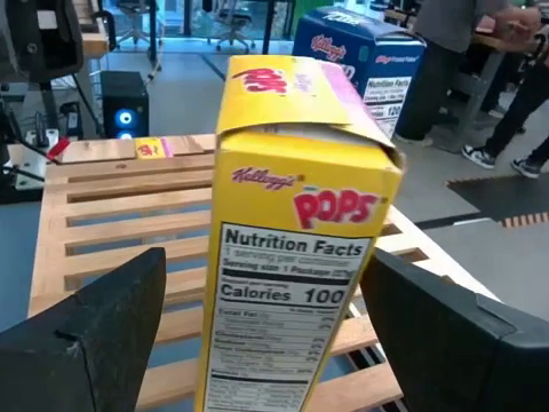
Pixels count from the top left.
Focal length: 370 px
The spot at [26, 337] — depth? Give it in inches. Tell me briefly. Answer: Seen from the camera, the spot at [26, 337] lies at a depth of 2 inches.
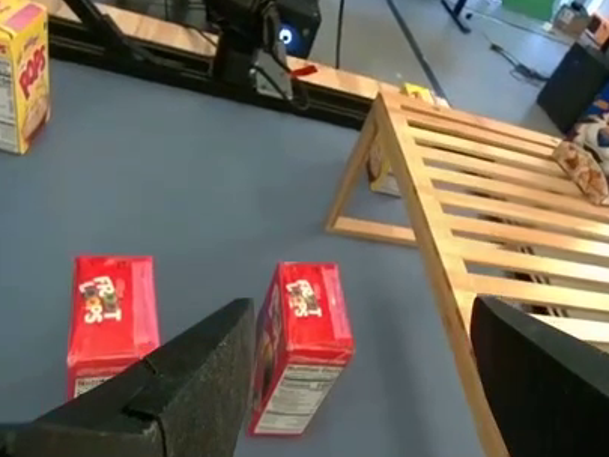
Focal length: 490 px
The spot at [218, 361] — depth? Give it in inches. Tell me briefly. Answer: Seen from the camera, the spot at [218, 361] lies at a depth of 3 inches.
